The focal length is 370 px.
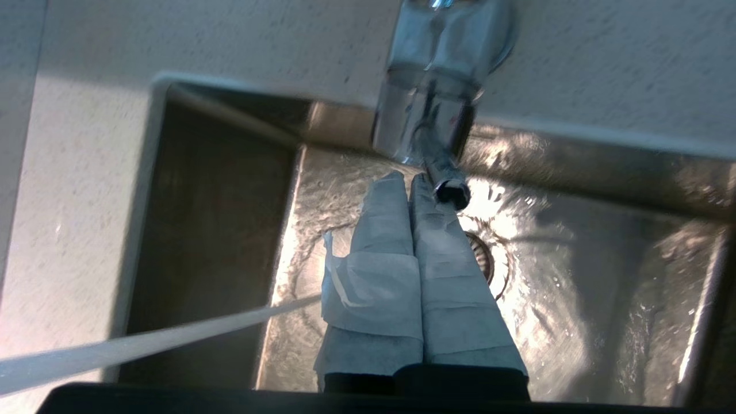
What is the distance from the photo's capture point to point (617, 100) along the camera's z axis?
0.739 feet

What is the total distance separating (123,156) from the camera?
327mm

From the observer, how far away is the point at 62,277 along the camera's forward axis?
339mm

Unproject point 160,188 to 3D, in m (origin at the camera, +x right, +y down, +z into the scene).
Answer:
(-0.187, -0.018, 0.329)

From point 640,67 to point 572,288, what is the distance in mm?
249

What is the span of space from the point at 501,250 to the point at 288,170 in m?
0.28

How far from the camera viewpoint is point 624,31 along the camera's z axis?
22.4 cm

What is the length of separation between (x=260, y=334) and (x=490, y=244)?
0.33 metres

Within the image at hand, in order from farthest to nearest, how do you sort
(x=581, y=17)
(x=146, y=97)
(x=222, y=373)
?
(x=222, y=373), (x=146, y=97), (x=581, y=17)

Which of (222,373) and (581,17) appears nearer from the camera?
(581,17)

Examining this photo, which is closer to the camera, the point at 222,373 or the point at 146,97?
the point at 146,97

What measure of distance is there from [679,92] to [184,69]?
13.92 inches

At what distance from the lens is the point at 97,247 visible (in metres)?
0.33

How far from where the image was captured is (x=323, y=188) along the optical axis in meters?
0.49

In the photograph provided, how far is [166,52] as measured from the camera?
0.32m

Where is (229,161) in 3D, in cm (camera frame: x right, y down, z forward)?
(-14.9, -5.1, 39.2)

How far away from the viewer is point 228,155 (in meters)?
0.39

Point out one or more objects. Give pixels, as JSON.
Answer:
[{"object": "lever", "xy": [442, 172]}]
